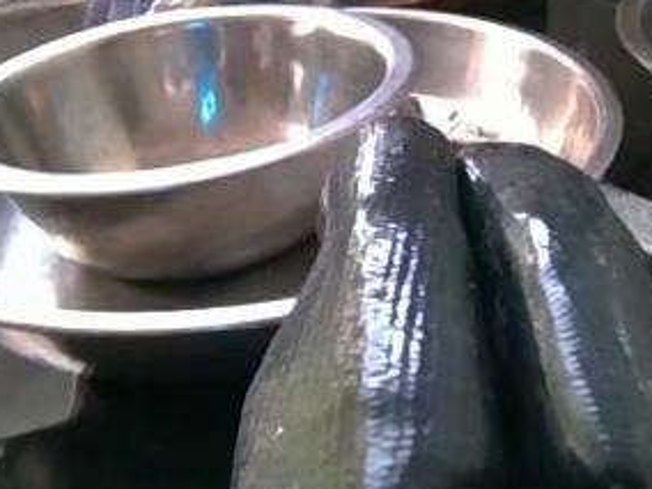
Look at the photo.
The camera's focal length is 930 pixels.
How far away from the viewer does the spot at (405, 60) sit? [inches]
Roughly 8.8 in
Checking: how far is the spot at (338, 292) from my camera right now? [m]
Roughly 0.067 m
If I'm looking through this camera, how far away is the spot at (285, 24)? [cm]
Roughly 26.9 cm
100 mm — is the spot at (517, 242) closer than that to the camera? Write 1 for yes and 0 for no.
1
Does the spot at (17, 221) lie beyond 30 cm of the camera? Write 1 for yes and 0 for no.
0
